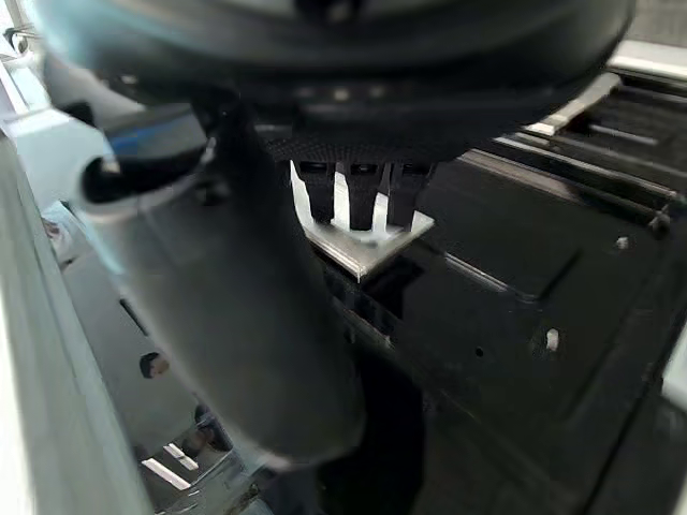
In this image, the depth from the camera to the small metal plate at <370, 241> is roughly 20.5 cm.
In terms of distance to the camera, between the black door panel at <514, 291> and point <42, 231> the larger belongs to point <42, 231>.
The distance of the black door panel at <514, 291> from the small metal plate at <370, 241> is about 9.0 cm.
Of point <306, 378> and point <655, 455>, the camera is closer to point <306, 378>.
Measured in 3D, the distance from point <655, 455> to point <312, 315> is 15.7 cm.
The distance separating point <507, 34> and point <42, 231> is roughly 29.9 cm.
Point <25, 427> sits 11.6 cm from the camera.
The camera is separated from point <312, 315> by 6.5 cm.
